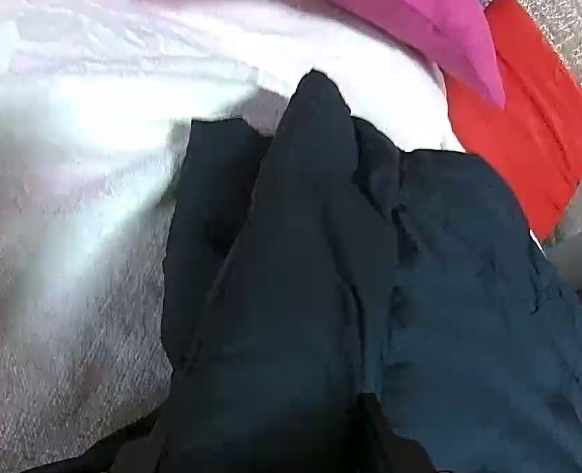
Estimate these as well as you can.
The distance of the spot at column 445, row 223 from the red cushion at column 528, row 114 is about 0.66 meters.
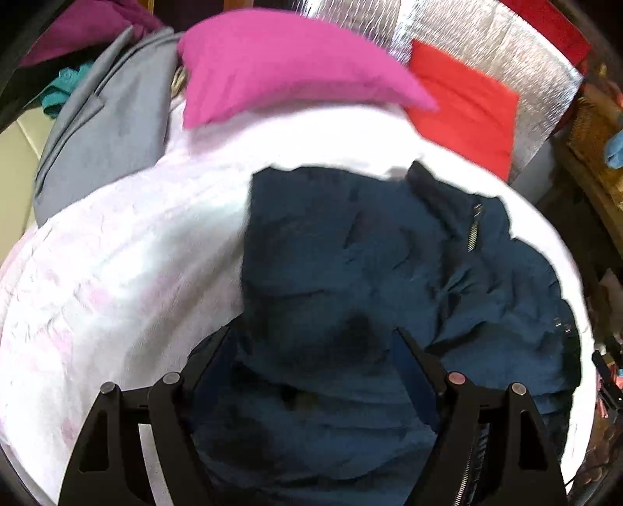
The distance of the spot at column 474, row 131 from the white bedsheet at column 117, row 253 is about 0.80 meters.
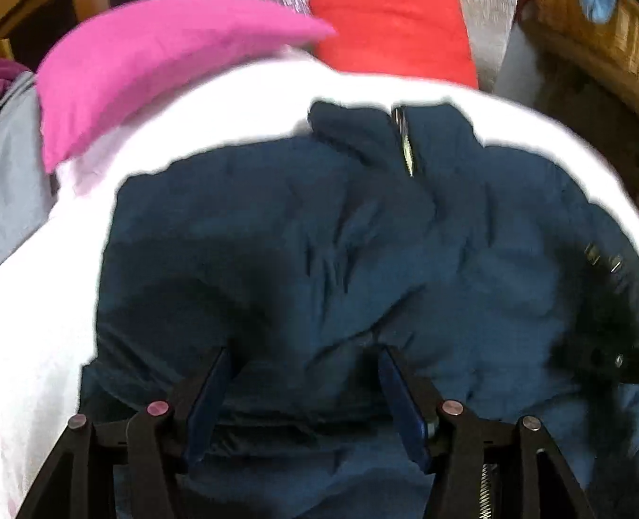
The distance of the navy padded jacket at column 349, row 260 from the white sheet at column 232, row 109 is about 0.28 meters.
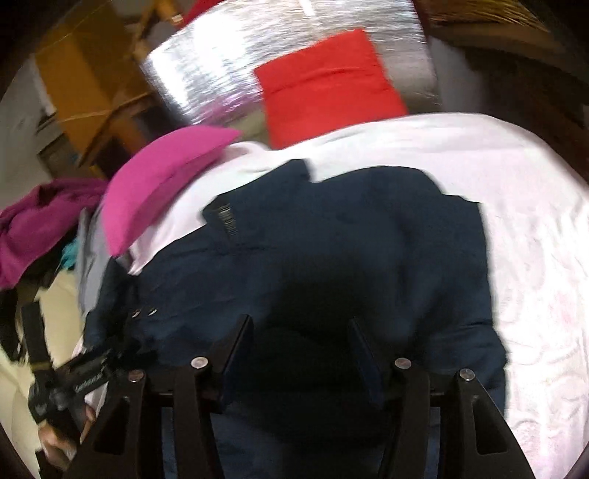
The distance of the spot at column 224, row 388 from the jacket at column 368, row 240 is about 0.16 meters.
